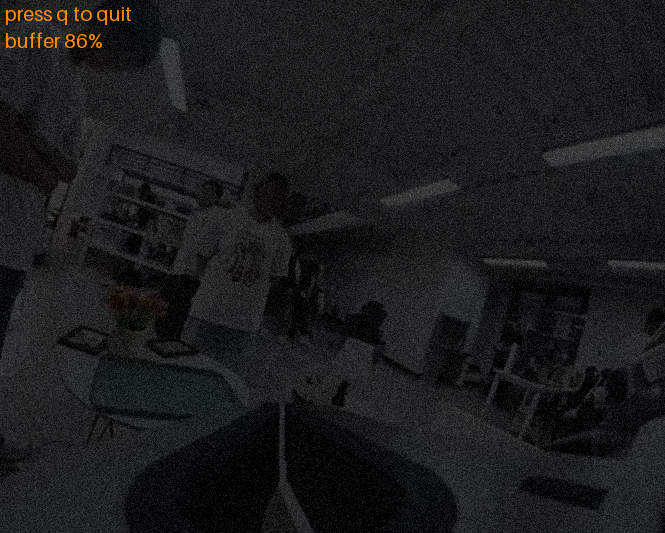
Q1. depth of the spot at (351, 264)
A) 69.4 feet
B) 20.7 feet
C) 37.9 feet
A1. B)

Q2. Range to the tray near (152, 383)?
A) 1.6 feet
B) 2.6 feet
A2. A)

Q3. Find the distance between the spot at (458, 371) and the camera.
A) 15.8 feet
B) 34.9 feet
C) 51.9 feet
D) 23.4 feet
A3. A)

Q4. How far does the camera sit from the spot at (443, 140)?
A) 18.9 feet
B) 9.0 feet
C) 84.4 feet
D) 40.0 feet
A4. B)

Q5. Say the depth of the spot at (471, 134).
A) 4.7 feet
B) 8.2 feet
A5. B)

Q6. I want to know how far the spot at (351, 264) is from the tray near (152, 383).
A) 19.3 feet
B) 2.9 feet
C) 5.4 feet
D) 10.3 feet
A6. A)

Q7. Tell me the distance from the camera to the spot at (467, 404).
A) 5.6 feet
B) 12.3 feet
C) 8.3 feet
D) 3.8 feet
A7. B)

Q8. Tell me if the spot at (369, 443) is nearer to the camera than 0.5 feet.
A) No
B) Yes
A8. B)

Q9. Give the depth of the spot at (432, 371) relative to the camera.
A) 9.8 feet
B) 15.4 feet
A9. B)

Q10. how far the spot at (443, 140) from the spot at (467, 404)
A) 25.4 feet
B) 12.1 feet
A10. B)

